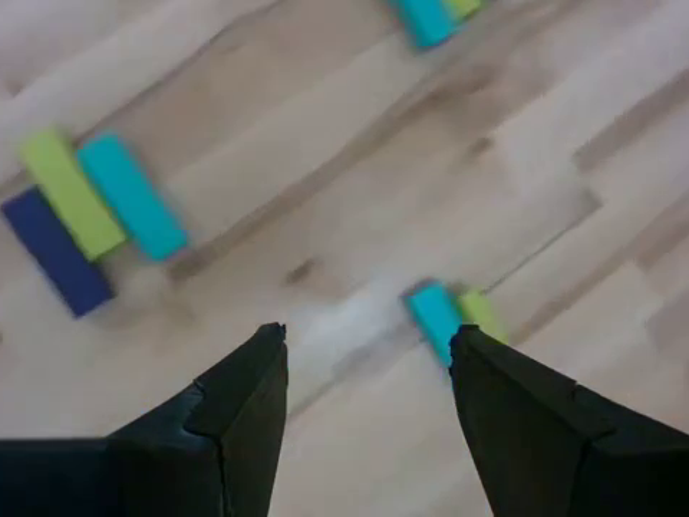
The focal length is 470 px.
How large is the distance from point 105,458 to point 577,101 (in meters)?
0.363

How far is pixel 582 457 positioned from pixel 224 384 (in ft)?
0.169

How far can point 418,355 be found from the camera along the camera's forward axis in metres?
0.308

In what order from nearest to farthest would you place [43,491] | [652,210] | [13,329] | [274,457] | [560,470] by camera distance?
[43,491], [560,470], [274,457], [13,329], [652,210]

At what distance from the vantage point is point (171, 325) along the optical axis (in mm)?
280

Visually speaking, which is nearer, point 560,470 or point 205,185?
point 560,470

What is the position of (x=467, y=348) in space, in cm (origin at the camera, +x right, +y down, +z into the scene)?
(2.5, 1.8, 9.4)

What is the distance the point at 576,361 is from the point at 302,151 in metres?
0.237

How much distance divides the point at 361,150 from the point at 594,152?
0.166m

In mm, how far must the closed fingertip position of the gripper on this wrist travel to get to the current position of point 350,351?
194

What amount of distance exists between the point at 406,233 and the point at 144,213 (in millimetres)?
161

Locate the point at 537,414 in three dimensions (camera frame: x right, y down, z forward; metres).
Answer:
(0.029, 0.023, 0.069)

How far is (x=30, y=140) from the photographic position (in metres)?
0.251

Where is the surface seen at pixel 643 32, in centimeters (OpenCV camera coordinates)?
(21.0, -15.9, 33.3)

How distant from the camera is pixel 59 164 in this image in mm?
254

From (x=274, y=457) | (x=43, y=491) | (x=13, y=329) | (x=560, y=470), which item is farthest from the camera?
(x=13, y=329)

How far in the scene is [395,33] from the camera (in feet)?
0.987

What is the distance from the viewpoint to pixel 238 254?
286mm

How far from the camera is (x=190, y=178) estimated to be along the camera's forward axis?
0.280 metres

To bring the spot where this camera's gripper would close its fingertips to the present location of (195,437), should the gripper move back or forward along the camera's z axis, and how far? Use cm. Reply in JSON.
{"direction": "back", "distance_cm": 5.2}

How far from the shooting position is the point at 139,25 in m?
0.273

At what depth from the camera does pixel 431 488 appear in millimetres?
311

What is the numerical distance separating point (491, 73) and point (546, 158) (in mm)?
68

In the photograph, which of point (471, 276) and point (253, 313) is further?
point (471, 276)

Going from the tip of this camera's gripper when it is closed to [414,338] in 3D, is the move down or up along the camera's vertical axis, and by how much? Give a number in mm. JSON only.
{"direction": "down", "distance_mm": 32}

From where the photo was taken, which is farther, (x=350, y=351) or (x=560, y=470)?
(x=350, y=351)

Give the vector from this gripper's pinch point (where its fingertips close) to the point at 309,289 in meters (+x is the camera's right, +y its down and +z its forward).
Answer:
(-0.029, -0.001, 0.185)
